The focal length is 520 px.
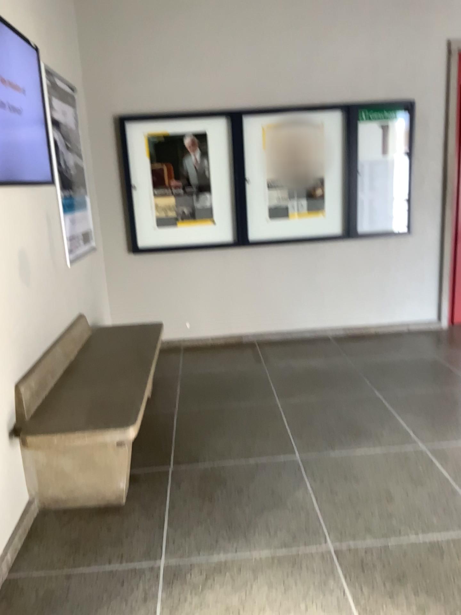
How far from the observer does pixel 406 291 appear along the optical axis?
4.73m

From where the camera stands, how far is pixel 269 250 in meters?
4.58

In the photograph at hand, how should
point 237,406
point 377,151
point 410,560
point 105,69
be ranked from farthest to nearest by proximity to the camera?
1. point 377,151
2. point 105,69
3. point 237,406
4. point 410,560

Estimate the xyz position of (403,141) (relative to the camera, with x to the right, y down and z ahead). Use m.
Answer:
(1.47, -1.40, 4.41)

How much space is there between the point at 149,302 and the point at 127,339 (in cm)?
114

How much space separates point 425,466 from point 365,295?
2.30 metres

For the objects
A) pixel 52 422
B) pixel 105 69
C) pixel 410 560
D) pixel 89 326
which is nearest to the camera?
pixel 410 560

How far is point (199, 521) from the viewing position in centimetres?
229

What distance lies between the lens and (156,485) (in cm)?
257

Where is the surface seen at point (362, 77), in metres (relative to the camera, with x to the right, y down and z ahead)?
(1.09, -1.90, 4.28)

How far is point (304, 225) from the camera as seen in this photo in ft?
14.9

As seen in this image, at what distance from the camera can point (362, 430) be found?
302cm

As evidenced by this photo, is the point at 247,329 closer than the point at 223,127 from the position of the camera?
No

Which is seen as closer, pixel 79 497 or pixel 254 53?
pixel 79 497

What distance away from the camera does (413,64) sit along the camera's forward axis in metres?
4.28

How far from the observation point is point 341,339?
186 inches

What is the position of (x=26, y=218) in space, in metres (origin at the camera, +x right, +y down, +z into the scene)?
(-1.04, -0.44, 2.61)

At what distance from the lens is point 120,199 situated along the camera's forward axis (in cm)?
439

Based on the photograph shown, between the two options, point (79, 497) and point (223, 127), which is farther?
point (223, 127)

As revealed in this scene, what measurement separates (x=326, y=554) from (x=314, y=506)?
306 millimetres

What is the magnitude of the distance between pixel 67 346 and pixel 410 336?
120 inches

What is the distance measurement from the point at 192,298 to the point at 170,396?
123 centimetres

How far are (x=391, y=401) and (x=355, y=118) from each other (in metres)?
2.41
